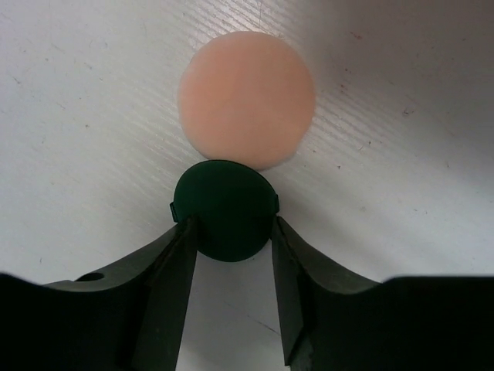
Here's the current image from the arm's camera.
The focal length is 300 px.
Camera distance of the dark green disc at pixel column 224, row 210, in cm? 14.1
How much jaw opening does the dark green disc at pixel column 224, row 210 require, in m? 0.048
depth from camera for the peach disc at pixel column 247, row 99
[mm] 135
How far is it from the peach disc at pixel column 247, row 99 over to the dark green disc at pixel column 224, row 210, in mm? 52
